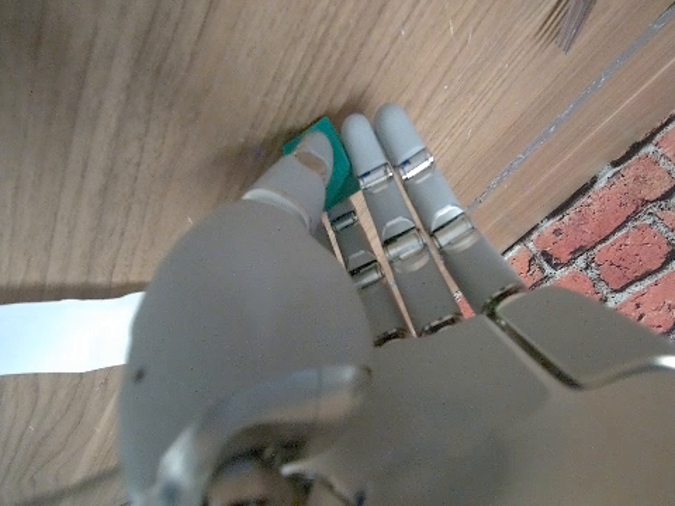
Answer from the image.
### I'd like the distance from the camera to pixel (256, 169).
Approx. 15.7 cm

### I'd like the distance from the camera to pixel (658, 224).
Approx. 40.7 cm

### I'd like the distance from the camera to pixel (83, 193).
Approx. 12.8 cm

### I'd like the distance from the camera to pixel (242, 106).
Approx. 13.1 cm

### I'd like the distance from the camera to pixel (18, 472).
Approx. 28.5 cm

